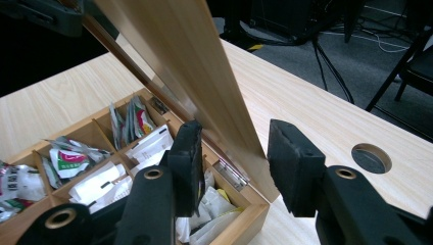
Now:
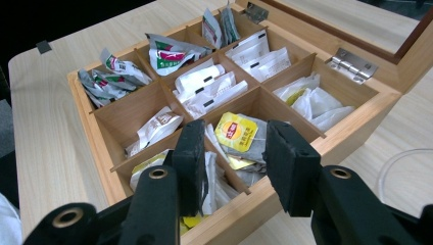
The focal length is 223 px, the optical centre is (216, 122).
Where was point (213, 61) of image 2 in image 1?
[114, 163]
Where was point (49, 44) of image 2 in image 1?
out of view
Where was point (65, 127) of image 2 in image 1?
out of view
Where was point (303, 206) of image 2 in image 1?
on the gripper
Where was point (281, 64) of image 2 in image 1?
hidden
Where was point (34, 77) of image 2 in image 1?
out of view
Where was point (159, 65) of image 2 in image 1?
[61, 167]
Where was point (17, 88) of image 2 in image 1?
out of view
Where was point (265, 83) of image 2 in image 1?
hidden
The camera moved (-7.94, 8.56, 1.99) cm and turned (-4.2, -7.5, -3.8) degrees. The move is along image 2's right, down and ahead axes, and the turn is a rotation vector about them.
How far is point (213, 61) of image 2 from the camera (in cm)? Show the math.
Match in image 1: (114, 163)
Lens distortion: small
Corrected for the turn = (114, 163) rotated by (4.2, 7.5, 3.8) degrees = (146, 139)
Disparity in y = 139 - 61 = 78 px
Pixels from centre = 139 - 122 = 17 px
Depth = (focal length * move down - pixels from centre * move ahead) / disparity = (223 * 8.56 - 17 * 1.99) / 78 = (1908.88 - 33.83) / 78 = 1875.05 / 78 = 24.0 cm
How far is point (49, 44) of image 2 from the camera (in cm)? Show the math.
Match in image 1: out of view, so can't triangulate
Depth ~ 44.0 cm
